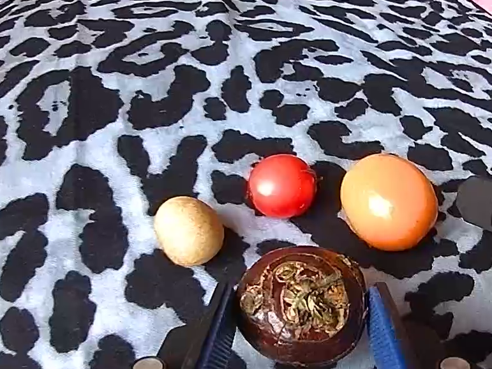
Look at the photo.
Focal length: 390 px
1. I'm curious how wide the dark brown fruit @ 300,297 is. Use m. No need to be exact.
0.04 meters, roughly.
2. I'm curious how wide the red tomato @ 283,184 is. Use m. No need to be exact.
0.03 meters, roughly.
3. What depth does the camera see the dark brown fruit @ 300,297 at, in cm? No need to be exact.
Looks like 11 centimeters.
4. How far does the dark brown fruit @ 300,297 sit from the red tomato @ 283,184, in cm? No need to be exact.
They're about 6 centimeters apart.
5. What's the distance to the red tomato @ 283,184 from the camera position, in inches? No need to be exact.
Close to 6 inches.
